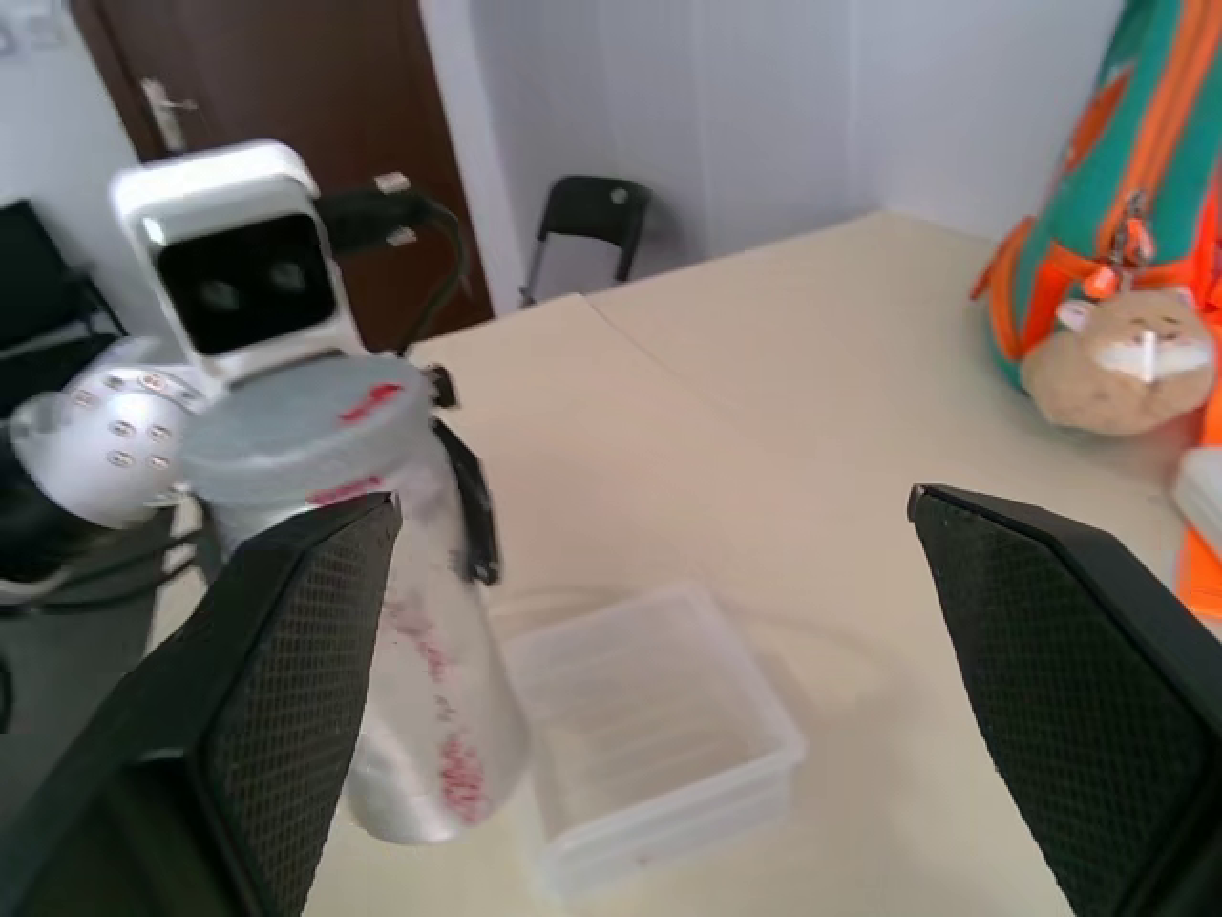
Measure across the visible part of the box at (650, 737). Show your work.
Actual size ≈ 10.6 cm
Edges: (606, 605), (689, 852)
Size in pixels = √((689 − 606)² + (852 − 605)²) = 261 px
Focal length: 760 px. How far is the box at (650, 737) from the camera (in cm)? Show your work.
Distance from the camera = focal length × actual size ÷ size in pixels = 760 × 10.6 ÷ 261 = 30.9 cm
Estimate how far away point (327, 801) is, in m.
0.075
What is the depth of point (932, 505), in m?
0.098
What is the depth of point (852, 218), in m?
0.937
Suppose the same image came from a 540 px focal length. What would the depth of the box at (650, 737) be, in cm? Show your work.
Distance from the camera = focal length × actual size ÷ size in pixels = 540 × 10.6 ÷ 261 = 21.9 cm
